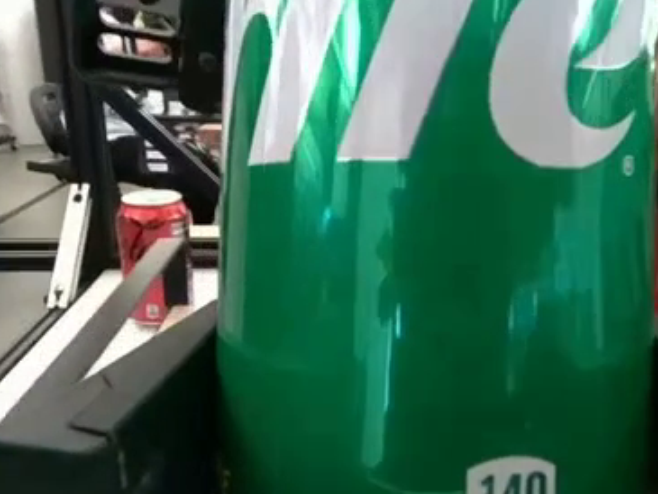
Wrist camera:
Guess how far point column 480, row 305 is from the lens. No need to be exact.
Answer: 3 in
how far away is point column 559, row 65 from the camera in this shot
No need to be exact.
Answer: 3 in
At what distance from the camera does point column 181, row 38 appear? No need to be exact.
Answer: 7 in
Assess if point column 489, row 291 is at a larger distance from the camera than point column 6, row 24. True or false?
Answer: false
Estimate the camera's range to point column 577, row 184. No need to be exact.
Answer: 3 in
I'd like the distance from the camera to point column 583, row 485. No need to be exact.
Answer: 3 in
